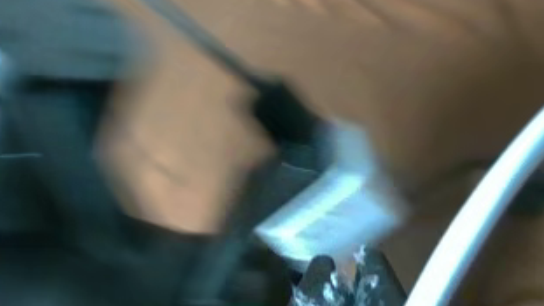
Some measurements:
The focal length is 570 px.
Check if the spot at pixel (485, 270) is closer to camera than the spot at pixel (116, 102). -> Nope
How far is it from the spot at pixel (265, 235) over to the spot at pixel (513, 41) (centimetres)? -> Around 17.4 centimeters.
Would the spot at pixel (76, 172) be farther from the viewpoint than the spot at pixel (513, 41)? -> Nope
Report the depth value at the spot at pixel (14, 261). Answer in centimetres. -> Estimated at 19.6 centimeters.
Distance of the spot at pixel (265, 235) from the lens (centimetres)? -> Looks like 19.4 centimeters.
